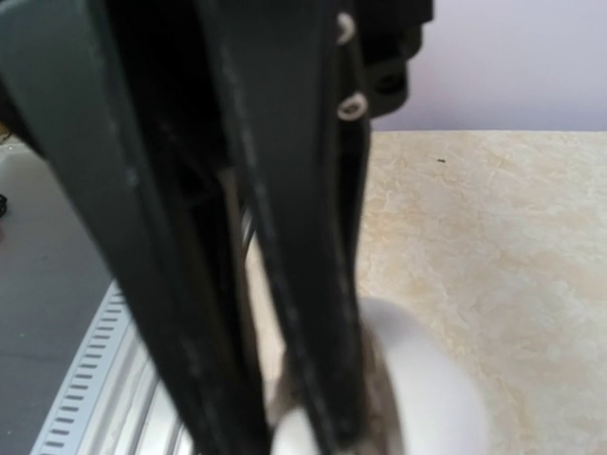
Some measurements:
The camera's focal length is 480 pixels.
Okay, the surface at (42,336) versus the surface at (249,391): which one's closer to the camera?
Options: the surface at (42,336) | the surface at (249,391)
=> the surface at (249,391)
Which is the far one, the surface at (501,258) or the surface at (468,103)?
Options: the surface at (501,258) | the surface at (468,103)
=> the surface at (468,103)
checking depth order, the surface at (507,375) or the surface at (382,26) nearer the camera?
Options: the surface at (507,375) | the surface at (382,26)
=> the surface at (382,26)
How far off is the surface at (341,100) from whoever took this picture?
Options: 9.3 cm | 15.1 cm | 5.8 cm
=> 9.3 cm
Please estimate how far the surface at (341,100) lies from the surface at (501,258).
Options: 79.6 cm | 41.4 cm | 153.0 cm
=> 41.4 cm
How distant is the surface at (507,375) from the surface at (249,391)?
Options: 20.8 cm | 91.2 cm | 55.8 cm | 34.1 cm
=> 34.1 cm
